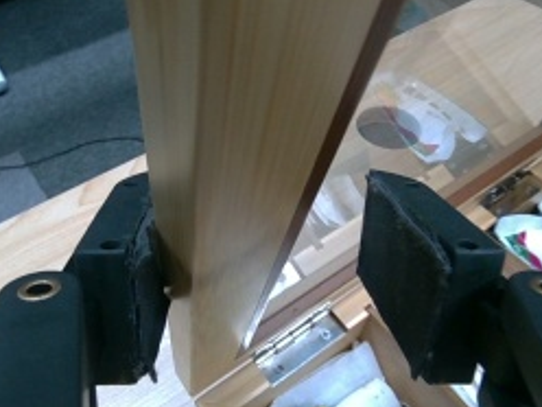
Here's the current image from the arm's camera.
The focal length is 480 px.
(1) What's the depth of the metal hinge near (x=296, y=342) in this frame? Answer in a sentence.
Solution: In this image, the depth of the metal hinge near (x=296, y=342) is roughly 18.9 centimetres.
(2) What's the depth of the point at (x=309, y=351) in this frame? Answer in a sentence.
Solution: In this image, the depth of the point at (x=309, y=351) is roughly 18.9 centimetres.
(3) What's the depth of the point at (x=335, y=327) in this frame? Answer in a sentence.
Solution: In this image, the depth of the point at (x=335, y=327) is roughly 19.5 centimetres.
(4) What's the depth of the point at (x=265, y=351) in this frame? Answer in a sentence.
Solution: In this image, the depth of the point at (x=265, y=351) is roughly 18.5 centimetres.
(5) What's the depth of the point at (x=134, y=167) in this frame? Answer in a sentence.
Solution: In this image, the depth of the point at (x=134, y=167) is roughly 34.5 centimetres.
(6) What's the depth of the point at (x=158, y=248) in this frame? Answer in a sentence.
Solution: In this image, the depth of the point at (x=158, y=248) is roughly 8.8 centimetres.
